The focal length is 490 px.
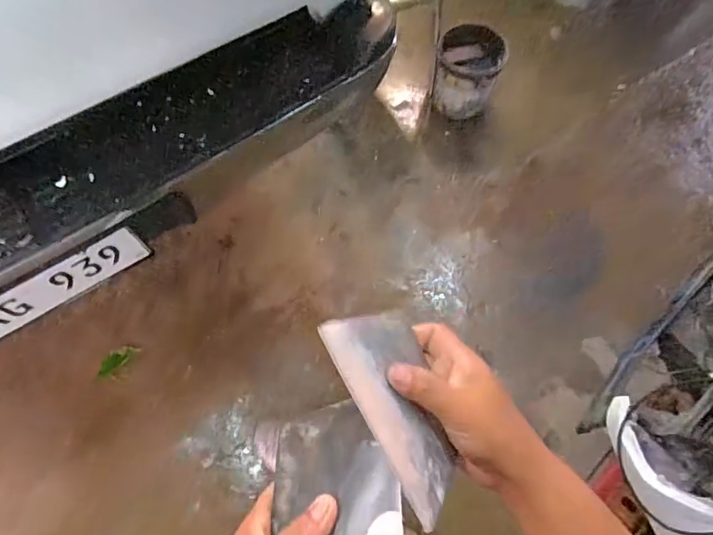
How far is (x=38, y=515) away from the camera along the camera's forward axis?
1.410 meters

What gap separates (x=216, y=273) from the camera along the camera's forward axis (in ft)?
5.216

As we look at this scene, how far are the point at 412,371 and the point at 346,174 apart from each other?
1389 millimetres

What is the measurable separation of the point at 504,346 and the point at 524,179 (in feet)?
1.923

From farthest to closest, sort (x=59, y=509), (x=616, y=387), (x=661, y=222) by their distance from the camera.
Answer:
1. (x=661, y=222)
2. (x=59, y=509)
3. (x=616, y=387)

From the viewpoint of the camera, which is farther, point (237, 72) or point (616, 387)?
point (616, 387)

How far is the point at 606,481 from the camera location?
133.1cm

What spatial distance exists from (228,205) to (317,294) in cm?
41.0

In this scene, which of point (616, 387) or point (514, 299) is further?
point (514, 299)

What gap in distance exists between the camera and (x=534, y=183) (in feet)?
5.506

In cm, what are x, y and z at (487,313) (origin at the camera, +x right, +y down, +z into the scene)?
(42.2, 14.8, 156.5)

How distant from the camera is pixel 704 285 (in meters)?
1.118

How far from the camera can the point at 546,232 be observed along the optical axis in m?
1.675

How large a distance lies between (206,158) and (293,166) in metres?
0.807

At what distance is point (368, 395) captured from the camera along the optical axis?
12.99 inches

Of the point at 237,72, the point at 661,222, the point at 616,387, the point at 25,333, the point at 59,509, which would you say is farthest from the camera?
the point at 661,222

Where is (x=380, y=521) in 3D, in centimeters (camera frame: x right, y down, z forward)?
(1.5, 15.5, 29.6)

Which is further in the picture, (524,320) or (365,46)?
(524,320)

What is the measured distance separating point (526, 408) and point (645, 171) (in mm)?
1060

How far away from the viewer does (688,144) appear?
182.8 centimetres

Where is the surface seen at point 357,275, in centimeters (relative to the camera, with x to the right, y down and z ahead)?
(0.4, 2.7, 162.4)

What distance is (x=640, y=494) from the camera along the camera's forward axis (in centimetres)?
85.4

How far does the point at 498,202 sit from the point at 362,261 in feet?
1.799
